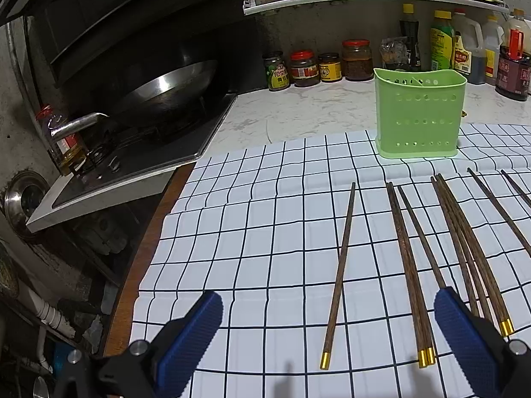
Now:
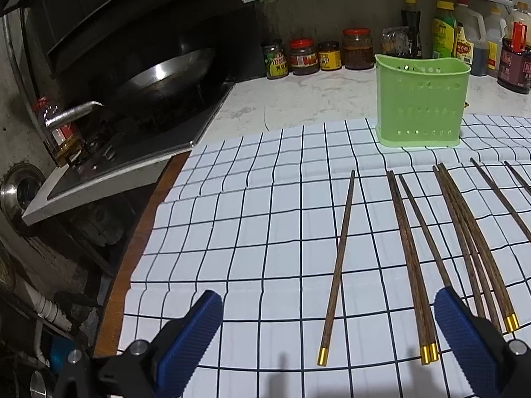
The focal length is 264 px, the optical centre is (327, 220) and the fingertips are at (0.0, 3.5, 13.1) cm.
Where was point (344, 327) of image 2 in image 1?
[345, 333]
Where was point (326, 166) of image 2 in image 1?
[328, 178]
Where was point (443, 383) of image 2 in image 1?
[440, 385]
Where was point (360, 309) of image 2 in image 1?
[360, 315]
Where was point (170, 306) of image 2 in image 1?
[178, 313]
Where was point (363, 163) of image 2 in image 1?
[363, 175]
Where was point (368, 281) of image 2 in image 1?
[367, 289]
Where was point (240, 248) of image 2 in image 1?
[246, 259]
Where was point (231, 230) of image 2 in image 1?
[237, 241]
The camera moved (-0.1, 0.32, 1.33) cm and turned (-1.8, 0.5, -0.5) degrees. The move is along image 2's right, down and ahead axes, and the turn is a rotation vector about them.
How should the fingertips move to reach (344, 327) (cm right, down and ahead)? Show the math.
Same point in image 1: (345, 333)
Lens distortion: small
With the camera's turn undone = (345, 333) rotated by (1.8, -0.5, 0.5) degrees = (342, 323)
Parallax in y = 323 - 327 = -4 px, too small to triangulate
Depth ≈ 21.9 cm
Right of the camera ≈ 1.5 cm
Down from the camera ≈ 9.4 cm
From the fingertips = (right, down, depth) - fingertips = (1.5, 9.4, 21.9) - (0.0, 3.5, 13.1) = (1.5, 5.9, 8.8) cm
Between the fingers? no
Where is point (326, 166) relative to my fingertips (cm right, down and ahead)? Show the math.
Same point in image 1: (328, 178)
Lens distortion: small
With the camera's turn undone = (328, 178) rotated by (1.8, -0.5, 0.5) degrees = (326, 169)
Parallax in y = 169 - 166 = 3 px, too small to triangulate
Depth ≈ 36.4 cm
Right of the camera ≈ -0.1 cm
Down from the camera ≈ -7.6 cm
From the fingertips = (right, down, depth) - fingertips = (-0.1, -7.6, 36.4) - (0.0, 3.5, 13.1) = (-0.1, -11.1, 23.3) cm
Between the fingers? no
